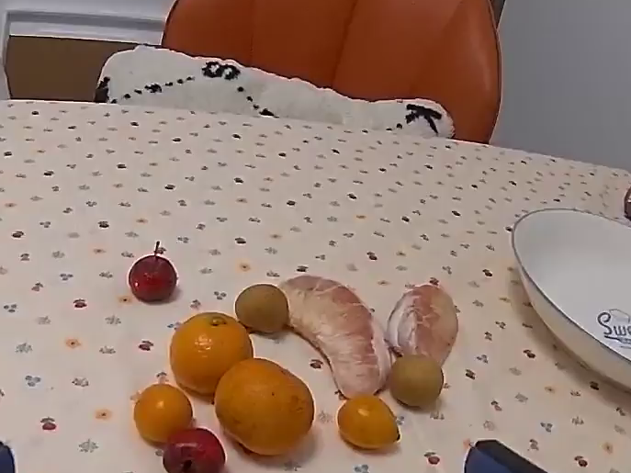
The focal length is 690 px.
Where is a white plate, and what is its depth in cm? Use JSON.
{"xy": [619, 298], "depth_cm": 45.9}
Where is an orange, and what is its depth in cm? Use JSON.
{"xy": [262, 406], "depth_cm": 28.1}
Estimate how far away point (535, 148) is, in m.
1.653
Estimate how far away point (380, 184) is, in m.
0.556
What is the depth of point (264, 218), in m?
0.475
